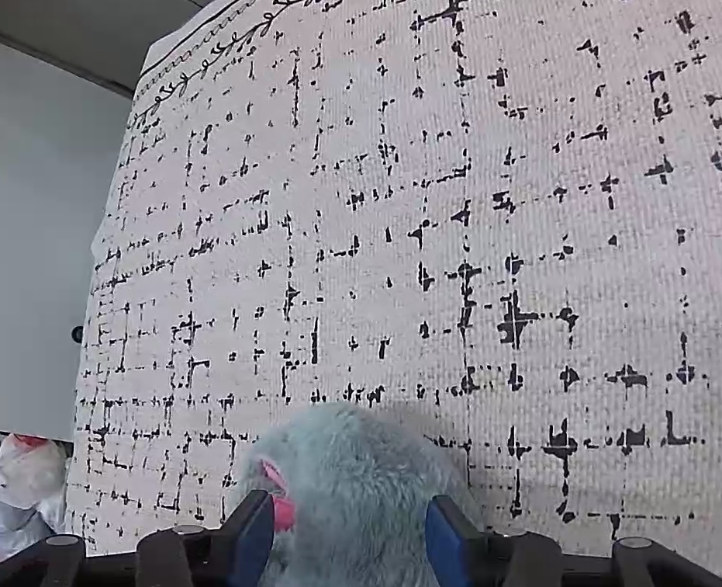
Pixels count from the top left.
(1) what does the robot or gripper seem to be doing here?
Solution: it seems to be reaching for or picking up a fluffy item from a patterned cloth.
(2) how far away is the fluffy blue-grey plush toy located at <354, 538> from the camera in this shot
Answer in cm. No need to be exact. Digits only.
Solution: 14
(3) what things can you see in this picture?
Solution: a fluffy blue-grey item with a bit of pink, a pale cloth with dark broken lines, gripper fingers, a plain pale panel, and some whitish plastic-looking stuff at the left edge.
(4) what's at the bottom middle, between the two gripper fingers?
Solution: a fluffy blue-grey plush item
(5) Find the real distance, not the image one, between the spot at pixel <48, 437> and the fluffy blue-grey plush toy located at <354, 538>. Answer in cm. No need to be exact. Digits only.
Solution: 132
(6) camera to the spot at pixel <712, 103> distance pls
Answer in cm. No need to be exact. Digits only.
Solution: 16
